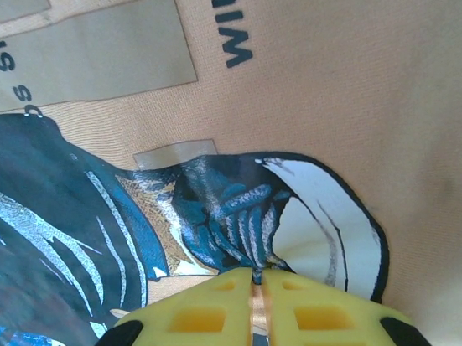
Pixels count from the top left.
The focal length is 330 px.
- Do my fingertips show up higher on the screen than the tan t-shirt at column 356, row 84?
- Nope.
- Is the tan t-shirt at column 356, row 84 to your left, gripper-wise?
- Nope.
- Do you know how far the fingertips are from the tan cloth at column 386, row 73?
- 0.06 m.
